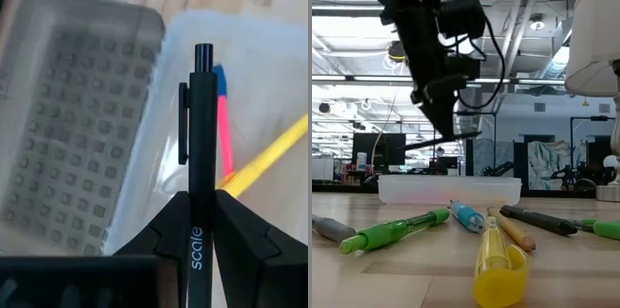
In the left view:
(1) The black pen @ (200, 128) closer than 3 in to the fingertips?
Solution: yes
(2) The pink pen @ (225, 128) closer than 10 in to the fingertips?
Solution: yes
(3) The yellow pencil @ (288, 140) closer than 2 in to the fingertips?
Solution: no
